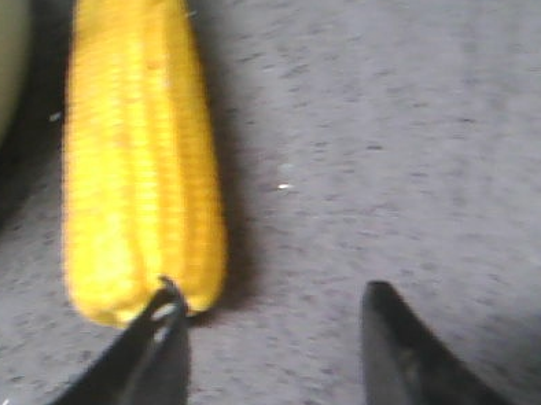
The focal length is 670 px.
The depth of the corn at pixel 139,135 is 22.0 centimetres.
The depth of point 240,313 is 23.7 centimetres.
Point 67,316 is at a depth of 24.8 centimetres.
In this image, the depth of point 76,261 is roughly 20.7 centimetres.
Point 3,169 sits 28.0 centimetres from the camera.
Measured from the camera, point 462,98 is 25.6 centimetres away.
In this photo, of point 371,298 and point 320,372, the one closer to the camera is point 371,298.
